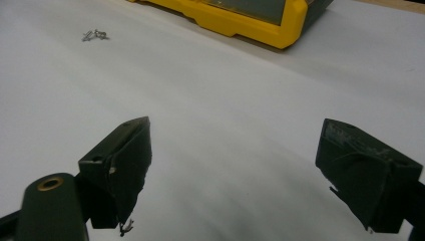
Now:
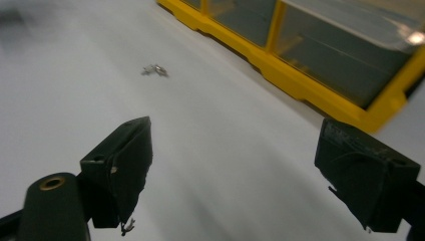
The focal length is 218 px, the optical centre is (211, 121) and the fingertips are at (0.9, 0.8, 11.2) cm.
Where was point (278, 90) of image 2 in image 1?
[213, 34]
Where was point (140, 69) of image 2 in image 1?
[81, 36]
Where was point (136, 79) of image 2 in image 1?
[79, 47]
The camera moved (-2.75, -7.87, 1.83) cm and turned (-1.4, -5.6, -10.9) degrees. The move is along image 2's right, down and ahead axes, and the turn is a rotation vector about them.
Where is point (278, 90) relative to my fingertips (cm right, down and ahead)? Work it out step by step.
In image 1: (213, 34)
Lens distortion: small
Without the rotation = (213, 34) rotated by (1.4, 5.6, 10.9) degrees = (252, 31)
Disparity in y = 31 - 90 = -59 px
Pixels from centre = 31 - 121 = -90 px
Depth = (focal length * move down - pixels from centre * move ahead) / disparity = (218 * (-7.87) - (-90) * 1.83) / (-59) = (-1715.66 - (-164.7)) / (-59) = -1550.96 / (-59) = 26.3 cm
Right of the camera = (x - centre x) * depth / focal length = (278 - 211) * 26.3 / 218 = 8.1 cm
Down from the camera = (y - centre y) * depth / focal length = (90 - 121) * 26.3 / 218 = -3.7 cm
From the fingertips = (right, down, depth) - fingertips = (8.1, -3.7, 26.3) - (0.9, 0.8, 11.2) = (7.2, -4.5, 15.1) cm
Between the fingers? no
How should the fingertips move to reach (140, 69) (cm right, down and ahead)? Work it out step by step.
In image 1: (81, 36)
Lens distortion: small
Without the rotation = (81, 36) rotated by (1.4, 5.6, 10.9) degrees = (125, 14)
Disparity in y = 14 - 69 = -55 px
Pixels from centre = 14 - 121 = -107 px
Depth = (focal length * move down - pixels from centre * move ahead) / disparity = (218 * (-7.87) - (-107) * 1.83) / (-55) = (-1715.66 - (-195.81)) / (-55) = -1519.85 / (-55) = 27.6 cm
Right of the camera = (x - centre x) * depth / focal length = (140 - 211) * 27.6 / 218 = -9.0 cm
Down from the camera = (y - centre y) * depth / focal length = (69 - 121) * 27.6 / 218 = -6.6 cm
From the fingertips = (right, down, depth) - fingertips = (-9.0, -6.6, 27.6) - (0.9, 0.8, 11.2) = (-9.9, -7.4, 16.4) cm
Between the fingers? no
